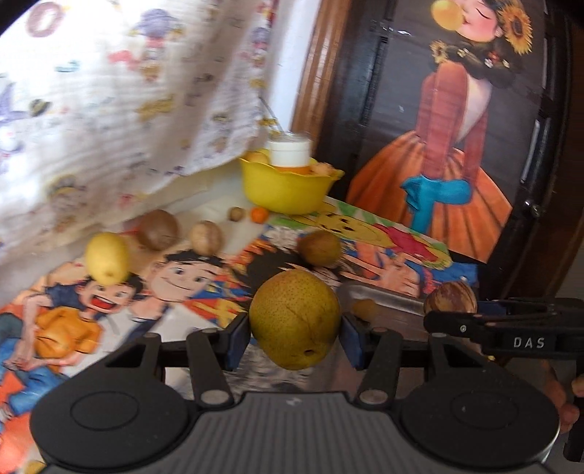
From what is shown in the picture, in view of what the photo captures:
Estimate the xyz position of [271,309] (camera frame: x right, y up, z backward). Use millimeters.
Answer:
(-12, -28, -131)

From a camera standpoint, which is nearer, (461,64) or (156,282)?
(156,282)

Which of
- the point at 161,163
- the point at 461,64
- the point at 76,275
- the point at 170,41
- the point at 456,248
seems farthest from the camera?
the point at 456,248

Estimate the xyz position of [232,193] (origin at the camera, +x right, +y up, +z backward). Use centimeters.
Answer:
(-13.6, 13.1, -57.7)

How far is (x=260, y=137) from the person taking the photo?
53.0 cm

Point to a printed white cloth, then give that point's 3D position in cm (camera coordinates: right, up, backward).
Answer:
[120,109], at (-16.3, 13.4, -18.9)

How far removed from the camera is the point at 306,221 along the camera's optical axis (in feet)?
1.78

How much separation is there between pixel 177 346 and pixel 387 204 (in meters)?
0.88

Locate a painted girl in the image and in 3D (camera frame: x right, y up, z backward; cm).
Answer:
(456, 128), at (52.8, 40.7, -69.8)

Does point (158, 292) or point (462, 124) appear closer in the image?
point (158, 292)

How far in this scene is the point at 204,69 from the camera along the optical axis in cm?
33.0

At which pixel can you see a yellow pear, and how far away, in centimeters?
(108,263), 22.8 centimeters

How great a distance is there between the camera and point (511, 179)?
2.307 ft

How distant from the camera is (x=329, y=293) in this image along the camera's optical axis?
13.8 cm

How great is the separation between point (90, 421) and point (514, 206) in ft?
3.67

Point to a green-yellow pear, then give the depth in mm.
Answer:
(294, 317), 127 mm

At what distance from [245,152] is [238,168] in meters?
0.09

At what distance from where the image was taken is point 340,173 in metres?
0.55

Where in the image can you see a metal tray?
[387,295]

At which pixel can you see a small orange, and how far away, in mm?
[259, 215], 475 mm

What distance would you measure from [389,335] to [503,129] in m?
0.98

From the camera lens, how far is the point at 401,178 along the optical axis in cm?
82.1

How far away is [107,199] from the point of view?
24.0cm
